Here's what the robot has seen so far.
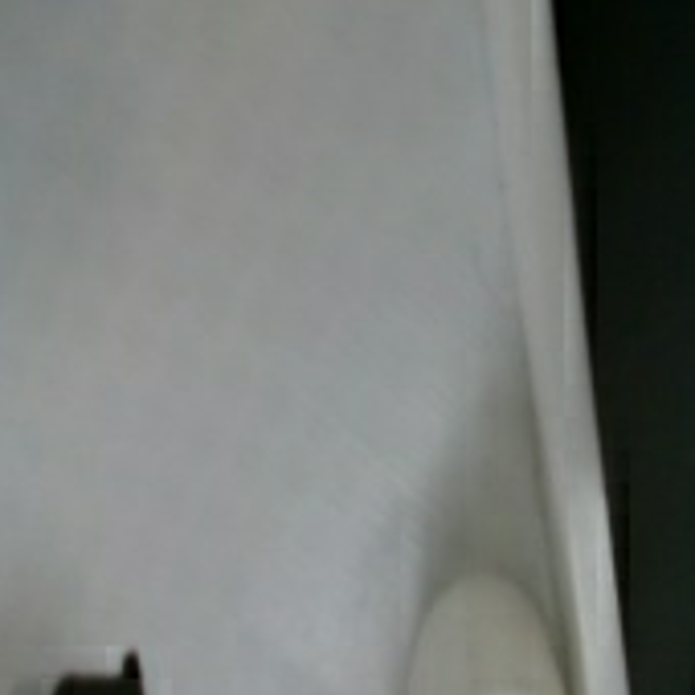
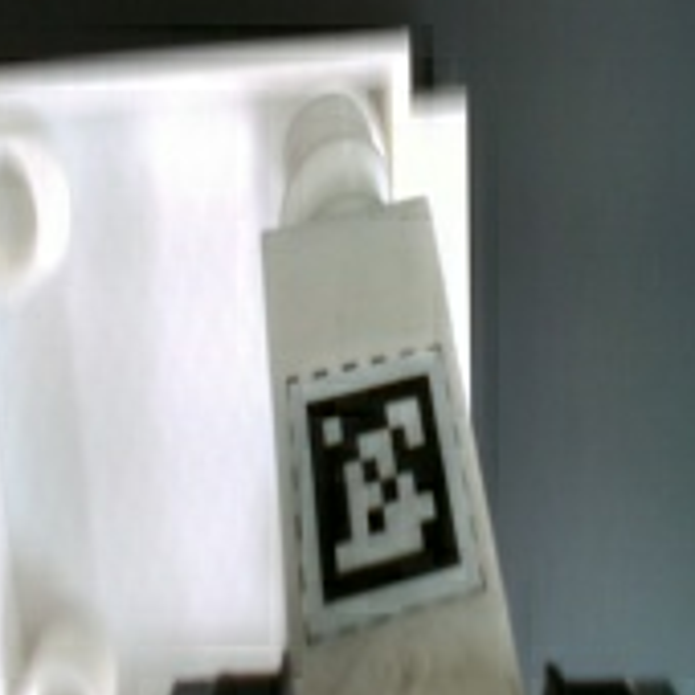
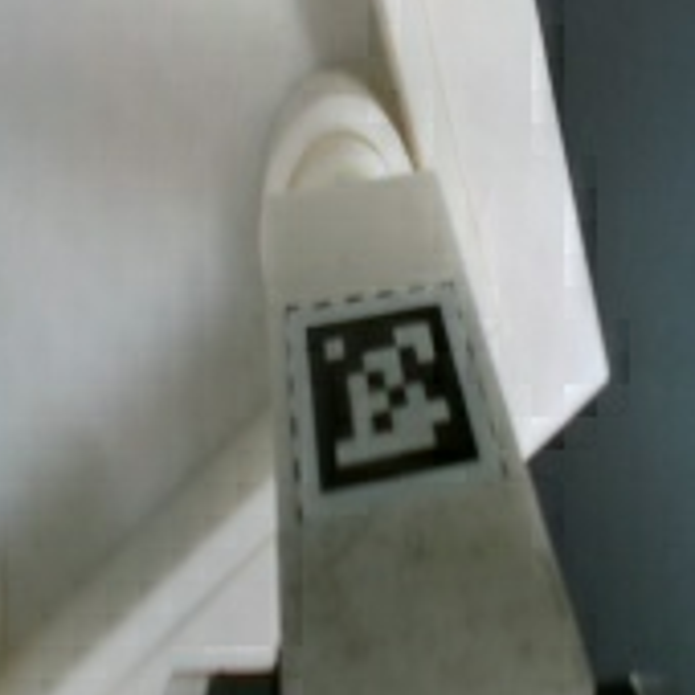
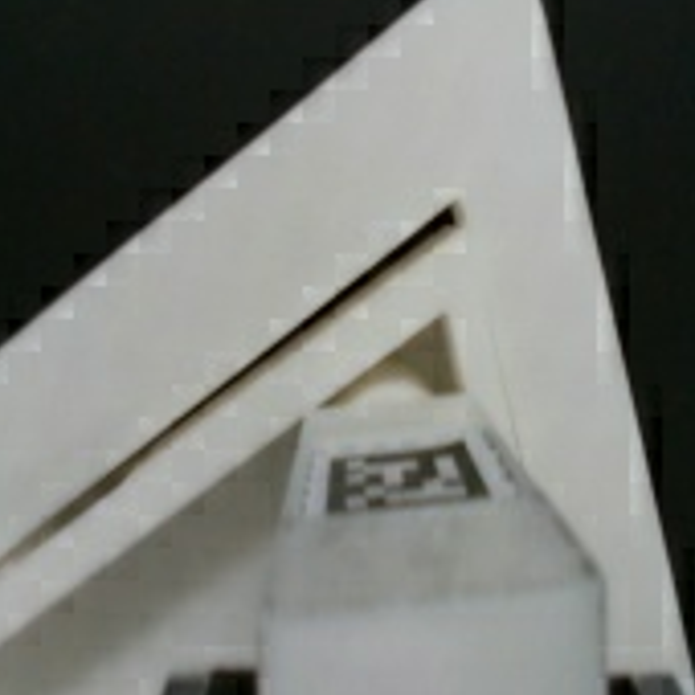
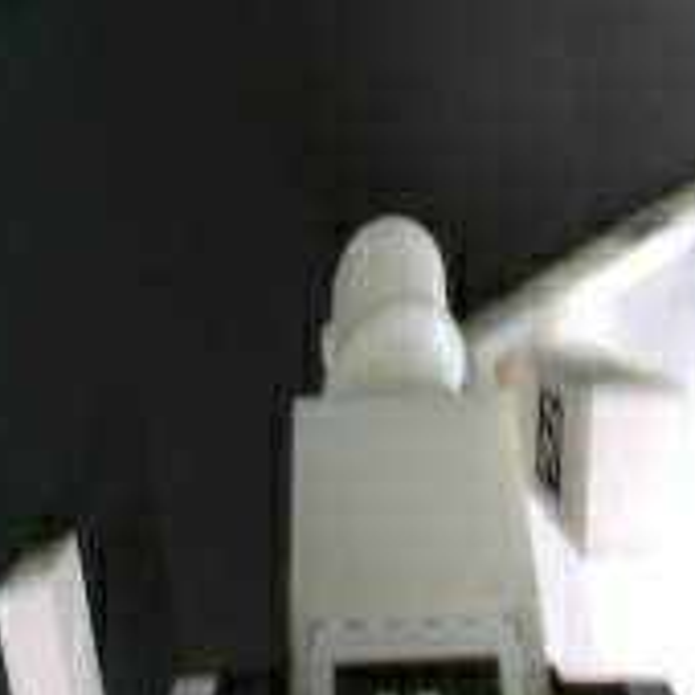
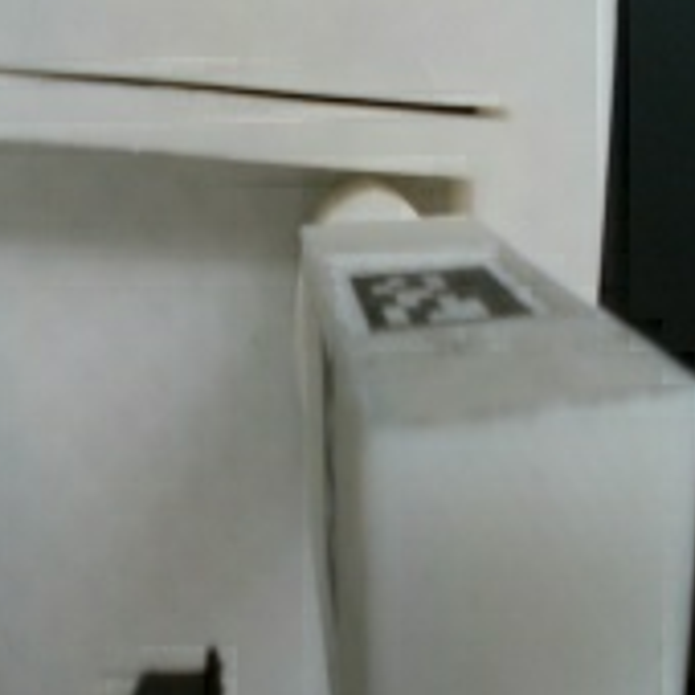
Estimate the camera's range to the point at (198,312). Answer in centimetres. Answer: 15.7
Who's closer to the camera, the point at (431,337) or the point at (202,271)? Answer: point at (431,337)
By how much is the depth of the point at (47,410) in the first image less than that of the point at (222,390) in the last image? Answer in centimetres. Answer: 2.3
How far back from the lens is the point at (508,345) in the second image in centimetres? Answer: 27.5
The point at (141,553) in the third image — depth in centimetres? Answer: 15.6
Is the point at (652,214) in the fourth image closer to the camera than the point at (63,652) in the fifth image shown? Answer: yes
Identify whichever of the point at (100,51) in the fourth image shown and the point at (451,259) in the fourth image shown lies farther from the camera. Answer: point at (100,51) in the fourth image shown
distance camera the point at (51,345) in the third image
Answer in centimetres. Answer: 15.6
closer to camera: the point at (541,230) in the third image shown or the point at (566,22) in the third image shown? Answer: point at (541,230) in the third image shown
